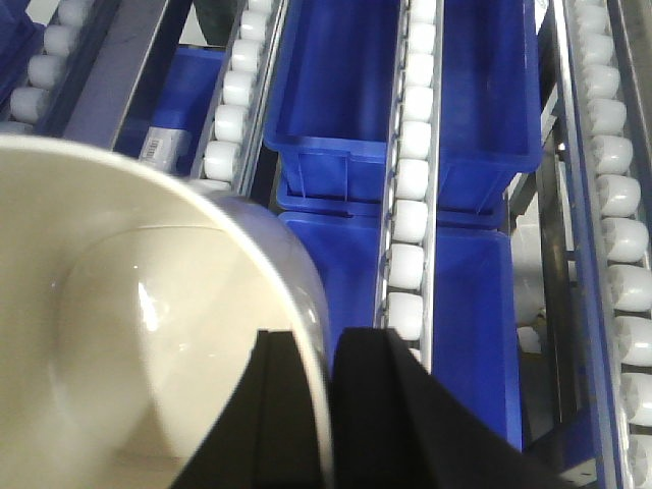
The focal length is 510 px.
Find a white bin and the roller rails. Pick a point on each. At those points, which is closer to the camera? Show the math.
White bin: pixel (132, 326), depth ≈ 16.9 cm
Roller rails: pixel (408, 173), depth ≈ 37.8 cm
Depths: 16.9 < 37.8
Closer: white bin
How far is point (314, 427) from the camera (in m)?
0.083
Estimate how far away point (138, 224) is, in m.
0.160
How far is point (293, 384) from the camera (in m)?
0.091
